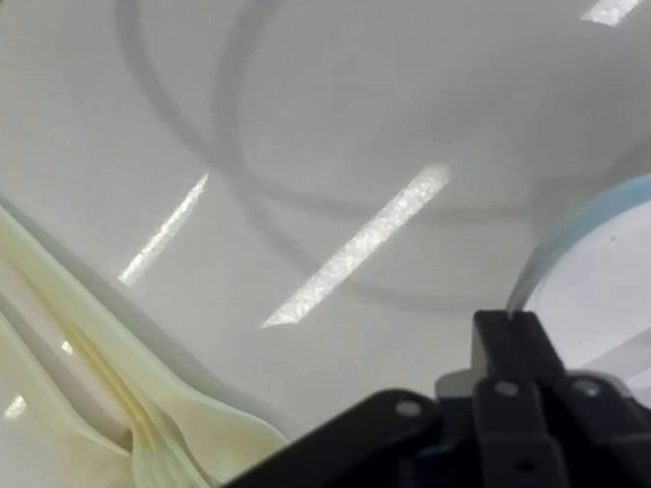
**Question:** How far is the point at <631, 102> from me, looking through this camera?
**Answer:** Roughly 0.203 m.

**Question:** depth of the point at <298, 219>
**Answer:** 0.229 m or so.

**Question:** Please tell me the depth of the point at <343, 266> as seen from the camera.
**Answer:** The point at <343, 266> sits about 0.237 m away.

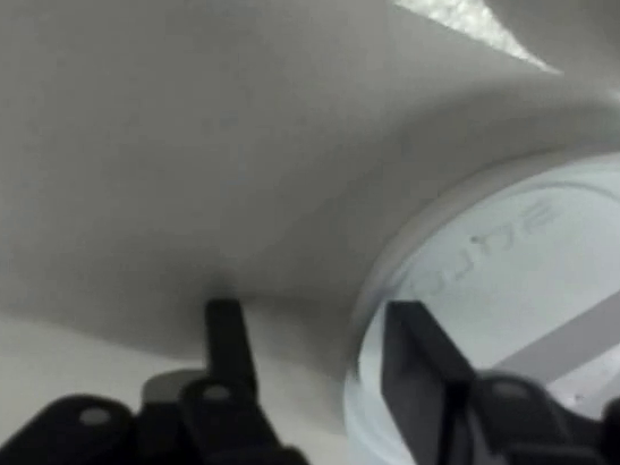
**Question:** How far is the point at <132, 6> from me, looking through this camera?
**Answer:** Roughly 0.132 m.

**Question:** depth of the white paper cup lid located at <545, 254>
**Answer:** 0.182 m or so.

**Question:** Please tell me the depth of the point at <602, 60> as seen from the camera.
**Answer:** The point at <602, 60> sits about 0.164 m away.

